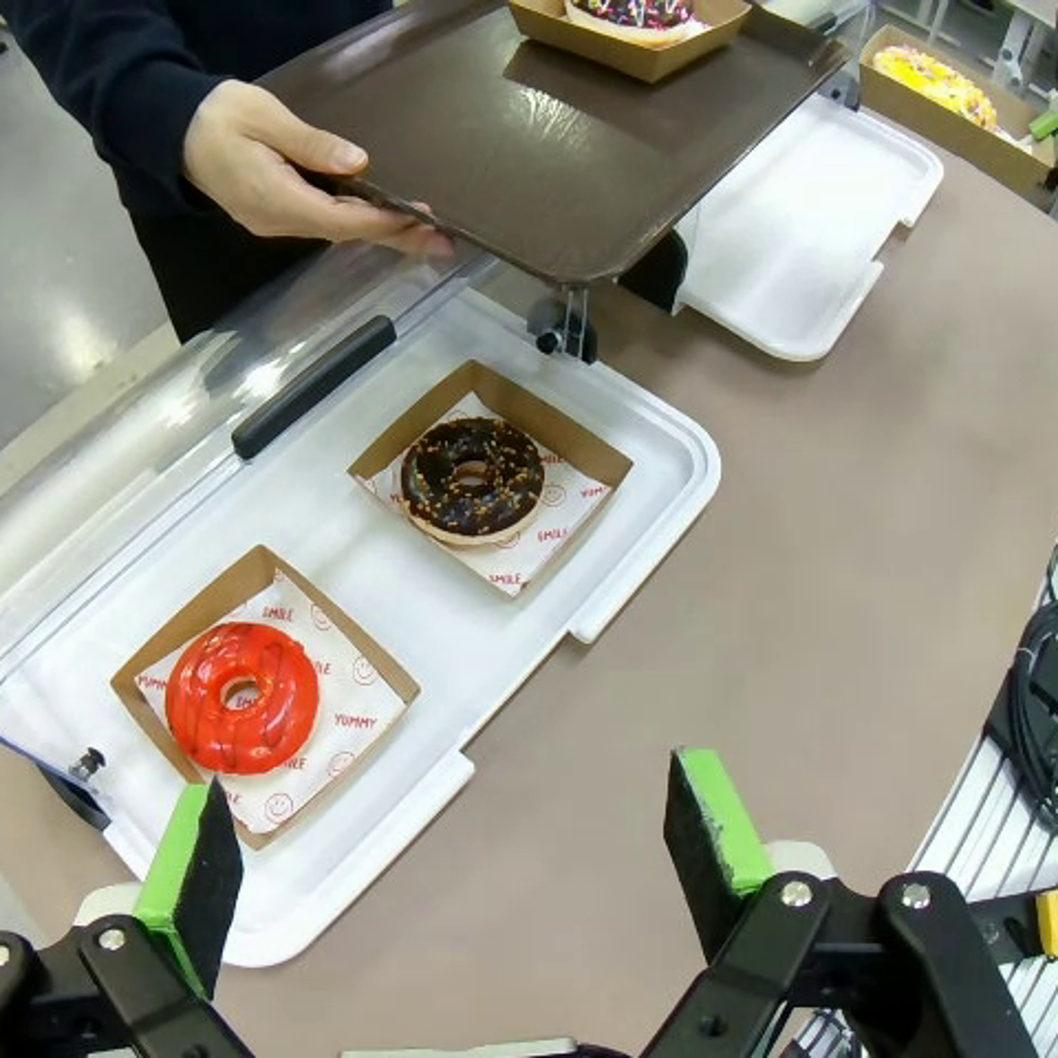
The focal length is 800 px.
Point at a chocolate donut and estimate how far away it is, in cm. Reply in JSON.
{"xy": [472, 472], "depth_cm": 51.5}
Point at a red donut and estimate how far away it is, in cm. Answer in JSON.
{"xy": [234, 739], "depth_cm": 42.6}
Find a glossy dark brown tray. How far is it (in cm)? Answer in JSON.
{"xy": [560, 164], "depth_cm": 39.6}
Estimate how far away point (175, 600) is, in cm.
49.9
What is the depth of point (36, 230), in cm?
199.7
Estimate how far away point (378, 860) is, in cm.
40.8
